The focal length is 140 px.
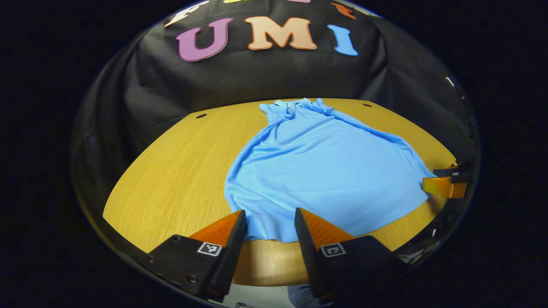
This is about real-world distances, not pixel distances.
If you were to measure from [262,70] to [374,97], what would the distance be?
0.70 metres

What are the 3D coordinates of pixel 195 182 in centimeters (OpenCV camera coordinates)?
(-14.3, 5.2, 21.2)

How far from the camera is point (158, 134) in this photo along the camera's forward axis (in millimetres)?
590

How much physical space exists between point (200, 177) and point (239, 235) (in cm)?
16.4

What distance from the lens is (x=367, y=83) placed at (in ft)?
1.87

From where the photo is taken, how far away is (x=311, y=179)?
0.655 ft

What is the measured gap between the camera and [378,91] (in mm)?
581

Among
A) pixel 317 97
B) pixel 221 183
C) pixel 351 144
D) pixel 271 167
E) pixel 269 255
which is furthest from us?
pixel 317 97

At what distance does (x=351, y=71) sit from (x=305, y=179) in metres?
0.76

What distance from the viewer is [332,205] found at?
0.16m

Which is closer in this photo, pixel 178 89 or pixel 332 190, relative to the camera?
pixel 332 190

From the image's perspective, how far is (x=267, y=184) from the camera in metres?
0.20

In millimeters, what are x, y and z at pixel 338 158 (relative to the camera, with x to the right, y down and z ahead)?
(117, 5, 230)

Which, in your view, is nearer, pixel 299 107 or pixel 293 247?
pixel 293 247

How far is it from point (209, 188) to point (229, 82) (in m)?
0.60

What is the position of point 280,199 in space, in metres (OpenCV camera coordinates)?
(0.008, 0.066, 0.173)

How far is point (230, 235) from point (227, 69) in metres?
0.71

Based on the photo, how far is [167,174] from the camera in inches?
9.12

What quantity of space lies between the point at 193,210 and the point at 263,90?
0.66 metres

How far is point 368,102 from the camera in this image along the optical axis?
0.62 meters

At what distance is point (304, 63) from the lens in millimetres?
518

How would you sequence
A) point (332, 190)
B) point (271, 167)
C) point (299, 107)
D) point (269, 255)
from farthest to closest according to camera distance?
point (299, 107) → point (271, 167) → point (332, 190) → point (269, 255)

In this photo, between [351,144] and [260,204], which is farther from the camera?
[351,144]
